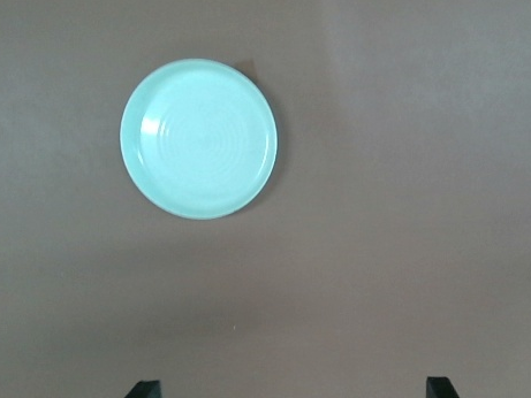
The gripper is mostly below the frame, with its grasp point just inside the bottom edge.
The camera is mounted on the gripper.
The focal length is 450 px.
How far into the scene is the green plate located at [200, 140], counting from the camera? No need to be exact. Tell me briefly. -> It's roughly 54 cm from the lens.
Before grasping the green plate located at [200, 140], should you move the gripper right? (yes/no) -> no
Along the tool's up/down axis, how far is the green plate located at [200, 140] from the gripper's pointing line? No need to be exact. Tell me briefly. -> 12 cm up in the wrist view.
